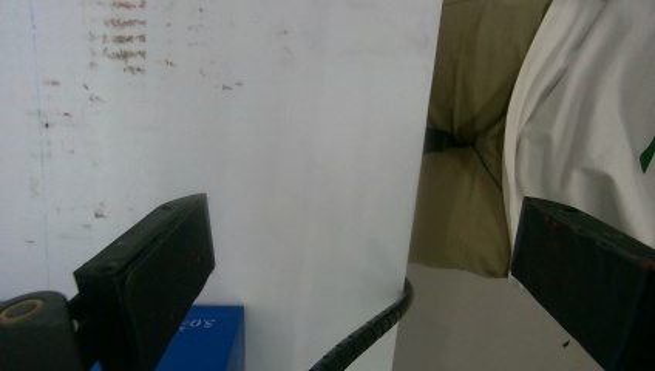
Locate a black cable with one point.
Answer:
[363, 337]

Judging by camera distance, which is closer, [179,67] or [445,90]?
[179,67]

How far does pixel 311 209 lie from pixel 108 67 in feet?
0.581

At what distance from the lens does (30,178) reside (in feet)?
0.800

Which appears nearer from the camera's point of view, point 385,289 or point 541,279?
point 541,279

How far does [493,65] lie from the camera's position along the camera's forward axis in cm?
33.8

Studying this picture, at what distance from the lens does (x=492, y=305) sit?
3.164 ft

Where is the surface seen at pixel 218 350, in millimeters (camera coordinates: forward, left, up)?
(210, 69, -103)

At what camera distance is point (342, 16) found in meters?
0.238

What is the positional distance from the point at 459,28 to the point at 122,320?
0.376m

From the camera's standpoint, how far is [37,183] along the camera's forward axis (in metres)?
0.245

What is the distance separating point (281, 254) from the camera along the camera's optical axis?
26.3cm

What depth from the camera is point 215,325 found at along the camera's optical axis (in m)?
0.235

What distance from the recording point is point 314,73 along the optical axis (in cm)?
24.4

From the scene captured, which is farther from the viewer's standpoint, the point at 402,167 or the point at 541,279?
the point at 402,167

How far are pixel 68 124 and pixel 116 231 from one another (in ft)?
0.276

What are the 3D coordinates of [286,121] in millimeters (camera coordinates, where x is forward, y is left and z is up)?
(251, 31, 48)

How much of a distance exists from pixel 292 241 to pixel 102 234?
0.144 metres
